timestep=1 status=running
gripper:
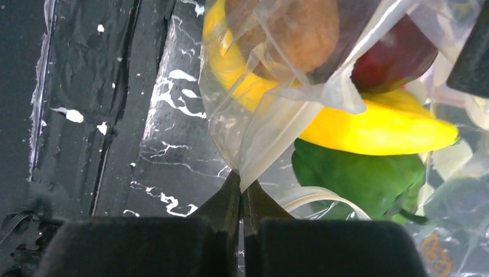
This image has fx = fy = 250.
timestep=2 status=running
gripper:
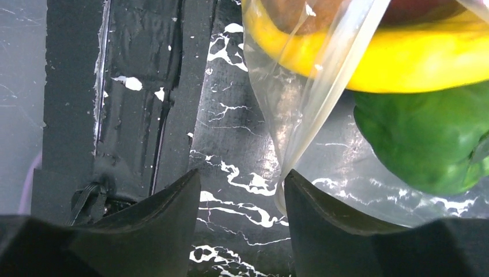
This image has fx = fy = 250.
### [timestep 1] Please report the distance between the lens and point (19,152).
approximately 254 millimeters

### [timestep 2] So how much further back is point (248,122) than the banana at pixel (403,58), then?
approximately 143 millimeters

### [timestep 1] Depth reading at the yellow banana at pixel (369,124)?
approximately 128 millimeters

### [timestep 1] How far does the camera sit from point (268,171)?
approximately 293 millimeters

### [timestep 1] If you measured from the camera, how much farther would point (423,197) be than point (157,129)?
approximately 66 millimeters

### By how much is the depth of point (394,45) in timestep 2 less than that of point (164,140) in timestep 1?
153 millimeters

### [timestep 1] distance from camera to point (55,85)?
approximately 240 millimeters

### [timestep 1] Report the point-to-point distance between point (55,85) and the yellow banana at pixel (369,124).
approximately 275 millimeters

